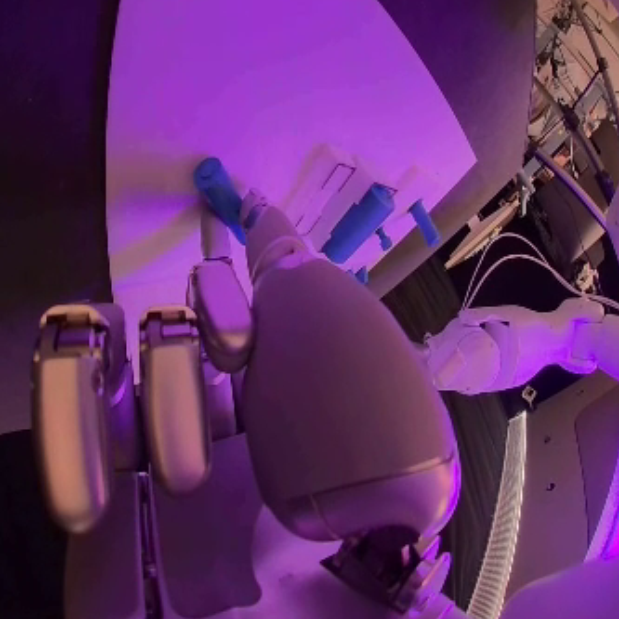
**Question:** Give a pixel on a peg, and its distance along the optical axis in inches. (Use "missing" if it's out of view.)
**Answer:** (218, 190), 4.0 in

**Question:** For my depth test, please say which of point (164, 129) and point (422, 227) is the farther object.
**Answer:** The farther one is point (422, 227).

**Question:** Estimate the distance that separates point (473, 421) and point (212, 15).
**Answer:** It comes to 92.5 in.

